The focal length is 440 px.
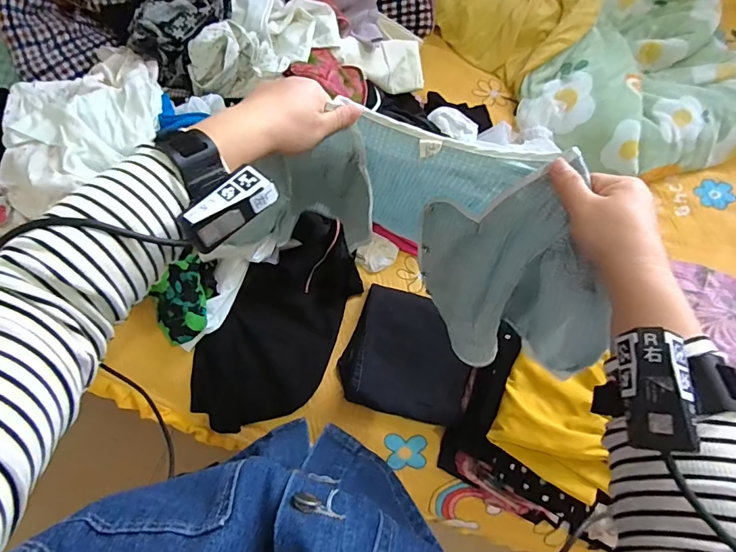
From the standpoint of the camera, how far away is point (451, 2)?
1.23 m

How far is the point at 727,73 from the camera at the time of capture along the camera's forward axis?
4.054ft

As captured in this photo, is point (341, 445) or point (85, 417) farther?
point (85, 417)

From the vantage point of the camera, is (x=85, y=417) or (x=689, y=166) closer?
(x=85, y=417)

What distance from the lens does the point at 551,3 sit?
1.19 metres

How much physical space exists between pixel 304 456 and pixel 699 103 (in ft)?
3.94

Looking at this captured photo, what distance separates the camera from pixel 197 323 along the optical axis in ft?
2.80

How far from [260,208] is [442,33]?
117.6 cm

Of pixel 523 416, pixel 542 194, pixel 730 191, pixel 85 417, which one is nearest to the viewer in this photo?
pixel 542 194

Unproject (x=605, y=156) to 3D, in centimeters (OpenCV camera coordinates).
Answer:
(55.4, -28.3, 111.0)

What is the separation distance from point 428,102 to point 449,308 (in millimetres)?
668

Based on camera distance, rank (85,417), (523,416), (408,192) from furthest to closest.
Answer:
(85,417) → (523,416) → (408,192)

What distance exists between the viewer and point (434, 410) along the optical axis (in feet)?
3.02

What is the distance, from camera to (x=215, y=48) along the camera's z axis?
854 mm

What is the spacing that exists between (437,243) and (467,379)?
0.44 m

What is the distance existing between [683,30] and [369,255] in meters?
1.02

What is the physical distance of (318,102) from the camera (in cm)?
40.0

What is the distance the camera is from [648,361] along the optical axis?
0.28 meters

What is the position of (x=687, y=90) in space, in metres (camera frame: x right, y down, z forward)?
(0.750, -0.439, 1.134)

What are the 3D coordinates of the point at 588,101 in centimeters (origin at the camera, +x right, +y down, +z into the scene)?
(52.1, -41.8, 112.0)

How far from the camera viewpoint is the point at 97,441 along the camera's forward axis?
0.86 metres

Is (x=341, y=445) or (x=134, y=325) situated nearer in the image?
(x=341, y=445)

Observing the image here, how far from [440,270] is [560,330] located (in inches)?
7.51
